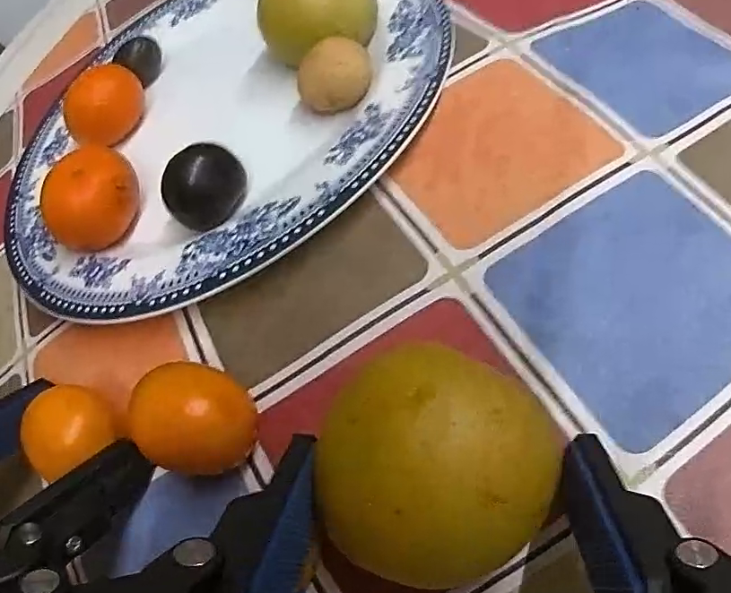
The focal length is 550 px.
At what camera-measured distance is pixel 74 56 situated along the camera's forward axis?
325 millimetres

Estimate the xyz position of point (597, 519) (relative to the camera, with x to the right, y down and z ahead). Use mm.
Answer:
(39, 39, 83)

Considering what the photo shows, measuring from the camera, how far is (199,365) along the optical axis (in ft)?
0.46

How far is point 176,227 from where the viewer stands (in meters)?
0.20

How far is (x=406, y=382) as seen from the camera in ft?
0.32

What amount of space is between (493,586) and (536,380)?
5.3 centimetres

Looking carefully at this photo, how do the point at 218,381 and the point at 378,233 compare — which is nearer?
the point at 218,381

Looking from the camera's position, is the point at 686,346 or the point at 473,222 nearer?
the point at 686,346

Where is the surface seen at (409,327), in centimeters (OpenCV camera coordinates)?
(1.2, 0.9, 15.3)

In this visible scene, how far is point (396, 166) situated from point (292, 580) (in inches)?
5.32

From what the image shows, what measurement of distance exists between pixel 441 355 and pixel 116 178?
14.8 centimetres

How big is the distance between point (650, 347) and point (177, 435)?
12.3cm

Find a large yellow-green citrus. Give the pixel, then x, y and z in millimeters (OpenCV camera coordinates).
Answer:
(437,464), at (11, 28, 88)

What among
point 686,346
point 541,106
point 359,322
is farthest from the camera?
point 541,106

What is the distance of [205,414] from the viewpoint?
131mm

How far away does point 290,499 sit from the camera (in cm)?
9.5

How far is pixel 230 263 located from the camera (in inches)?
6.51

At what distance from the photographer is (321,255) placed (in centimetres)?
17.3
